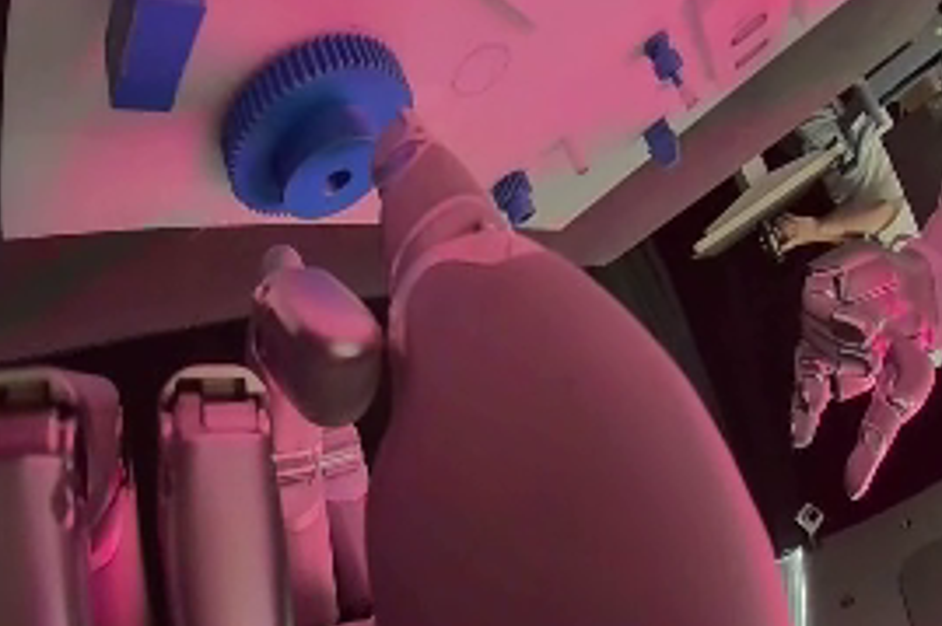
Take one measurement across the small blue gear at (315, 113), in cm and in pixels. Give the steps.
Physical span ≈ 4.9 cm
Endpoints: (271, 210), (352, 35)
Span in pixels = √((352 - 271)² + (210 - 35)²) = 193 px
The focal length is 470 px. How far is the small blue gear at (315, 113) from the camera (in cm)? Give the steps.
Distance = focal length × physical span / span in pixels = 470 × 4.9 / 193 = 11.9 cm
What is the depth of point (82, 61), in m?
0.08
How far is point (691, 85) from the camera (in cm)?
24.6
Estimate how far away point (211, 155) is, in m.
0.14
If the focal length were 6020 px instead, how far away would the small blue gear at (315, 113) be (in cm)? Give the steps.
Distance = focal length × physical span / span in pixels = 6020 × 4.9 / 193 = 152.8 cm
